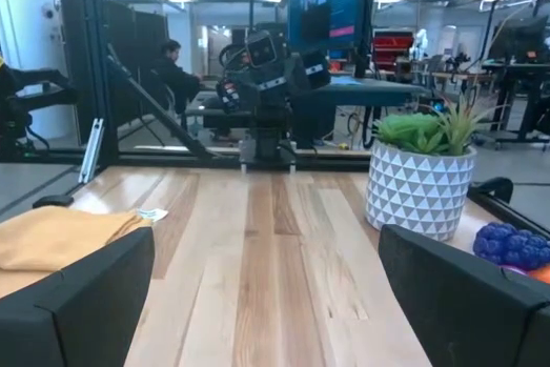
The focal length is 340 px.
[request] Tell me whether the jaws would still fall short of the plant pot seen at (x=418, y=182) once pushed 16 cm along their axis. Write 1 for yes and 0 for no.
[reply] 1
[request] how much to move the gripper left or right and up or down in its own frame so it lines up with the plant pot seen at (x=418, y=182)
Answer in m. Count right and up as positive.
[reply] (+0.223, -0.101)
